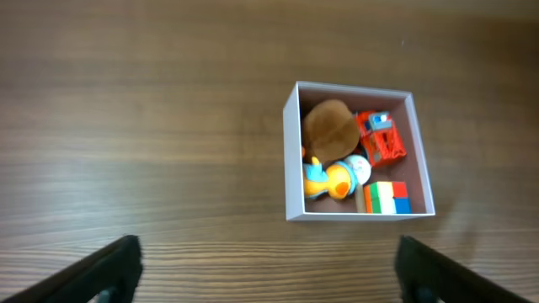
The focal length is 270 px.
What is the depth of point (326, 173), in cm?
41.7
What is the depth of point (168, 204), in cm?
40.2
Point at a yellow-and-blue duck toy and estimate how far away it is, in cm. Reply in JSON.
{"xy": [333, 181], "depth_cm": 41.1}
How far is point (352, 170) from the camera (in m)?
0.43
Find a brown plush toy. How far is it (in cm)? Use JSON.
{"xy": [330, 130], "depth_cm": 41.6}
